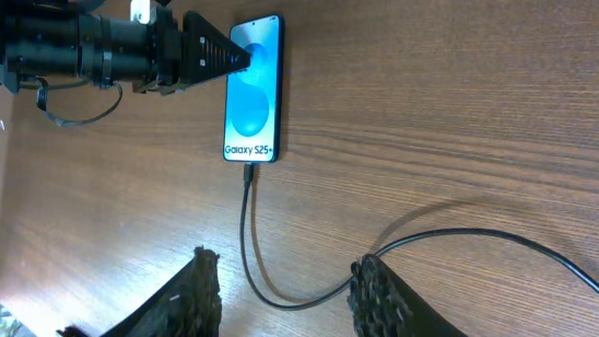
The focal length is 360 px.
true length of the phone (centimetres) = 15.7
